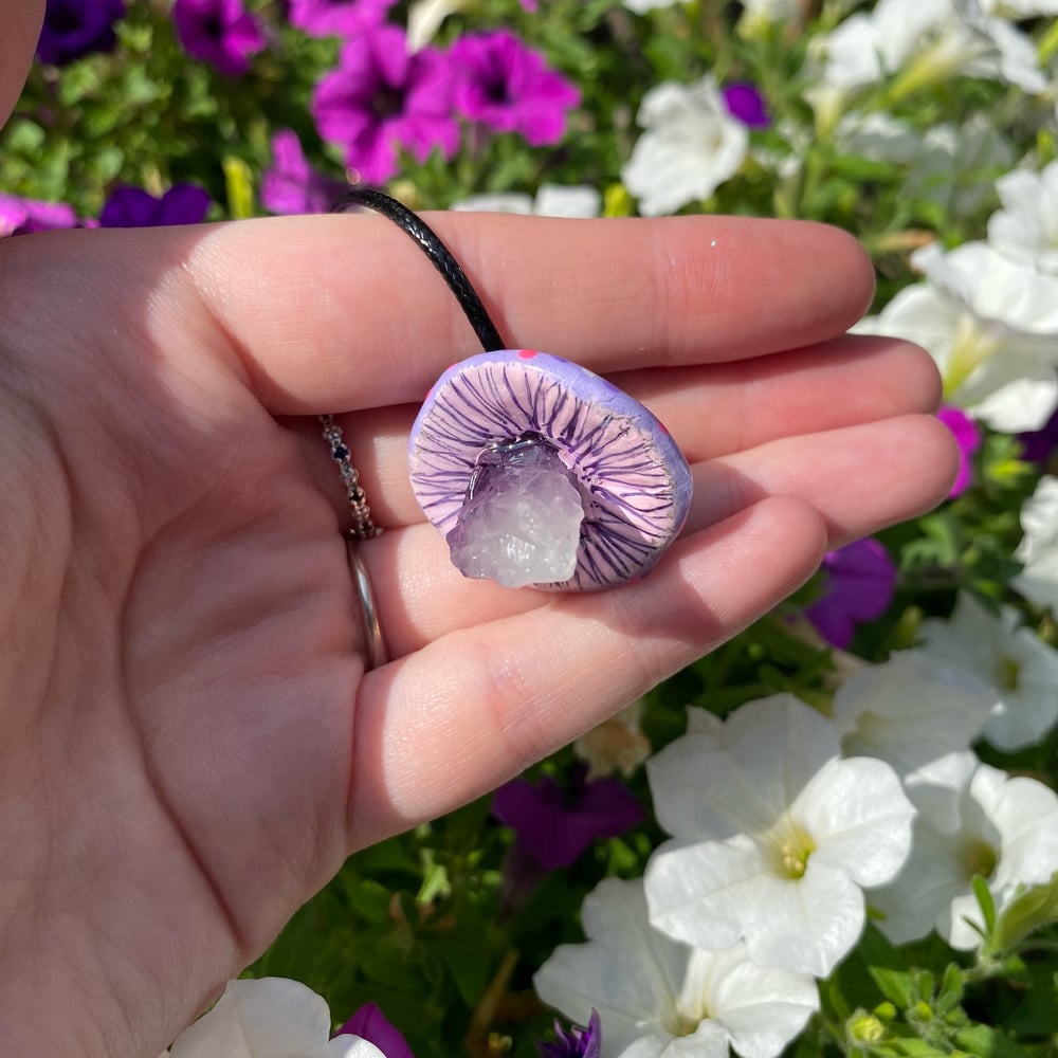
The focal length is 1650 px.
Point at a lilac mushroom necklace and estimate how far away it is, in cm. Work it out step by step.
Position in the image: (535, 454)
Endpoints: (339, 200), (634, 578)
Span in the image = √((634 − 339)² + (578 − 200)²) = 479 px
Physical span ≈ 5.1 cm
Distance from the camera = focal length × physical span / span in the image = 1650 × 5.1 / 479 = 17.6 cm
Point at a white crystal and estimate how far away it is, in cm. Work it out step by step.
Position in the image: (520, 528)
Endpoints: (454, 564), (579, 493)
Span in the image = √((579 − 454)² + (564 − 493)²) = 144 px
Physical span ≈ 1.5 cm
Distance from the camera = focal length × physical span / span in the image = 1650 × 1.5 / 144 = 17.2 cm
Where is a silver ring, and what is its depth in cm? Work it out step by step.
Position in the image: (366, 606)
Endpoints: (350, 533), (379, 666)
Span in the image = √((379 − 350)² + (666 − 533)²) = 136 px
Physical span ≈ 1.7 cm
Distance from the camera = focal length × physical span / span in the image = 1650 × 1.7 / 136 = 20.6 cm
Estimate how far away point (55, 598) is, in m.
0.18
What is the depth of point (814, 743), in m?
0.20
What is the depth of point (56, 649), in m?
0.18
